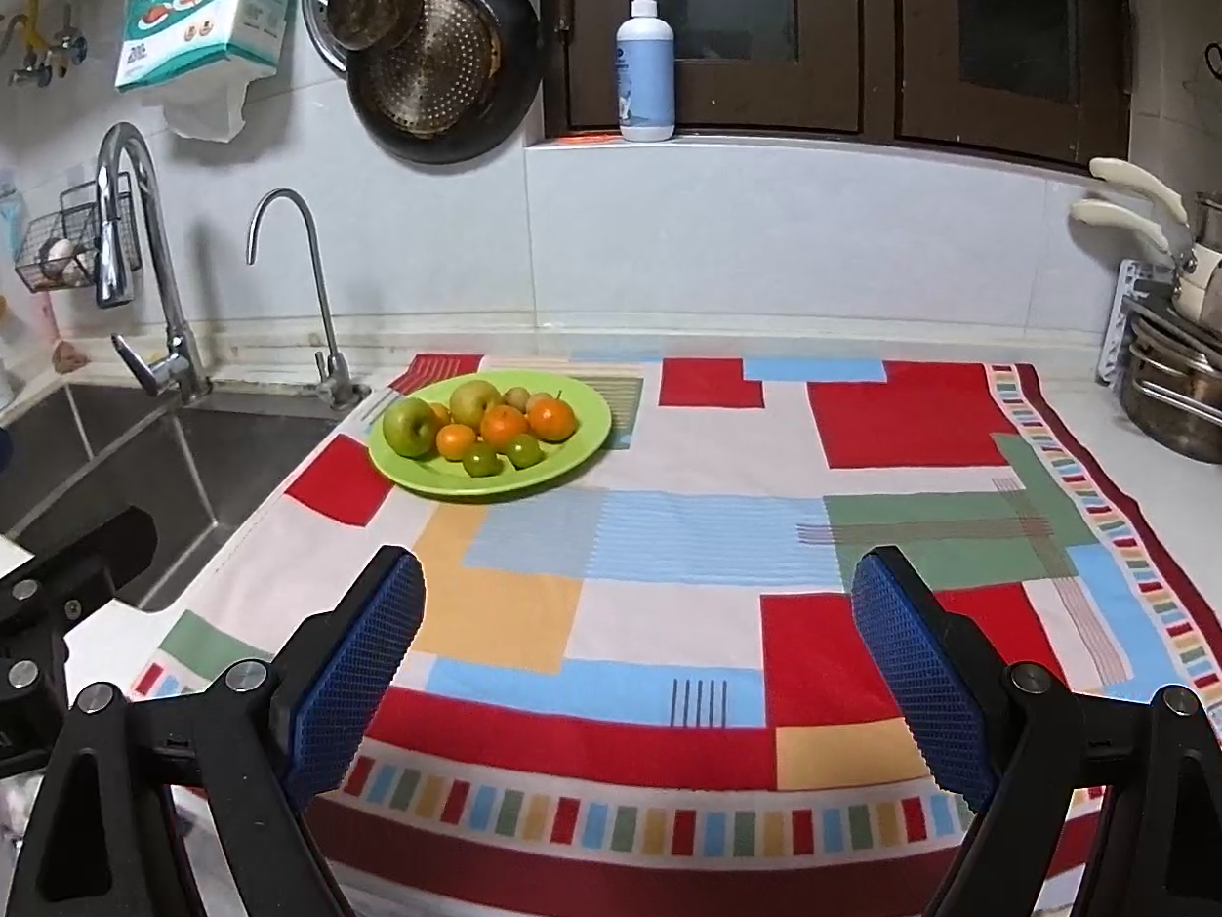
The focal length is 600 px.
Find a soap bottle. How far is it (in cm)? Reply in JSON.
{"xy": [642, 54], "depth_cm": 55.3}
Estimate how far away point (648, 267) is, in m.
0.647
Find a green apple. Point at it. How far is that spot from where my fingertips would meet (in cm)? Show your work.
Where the fingertips would meet: at (643, 545), depth ≈ 12.9 cm
Green apple: at (410, 419), depth ≈ 47.6 cm
Forward = object depth - fingertip depth = 47.6 - 12.9 = 34.7 cm
Right of the fingertips ≈ -19.1 cm
Down from the fingertips ≈ -0.3 cm
Total distance = √(forward² + right² + down²) = √(34.7² + (-19.1)² + (-0.3)²) = 39.6 cm
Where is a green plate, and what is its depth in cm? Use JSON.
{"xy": [431, 477], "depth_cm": 45.8}
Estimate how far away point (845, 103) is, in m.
0.609
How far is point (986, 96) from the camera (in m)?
0.576
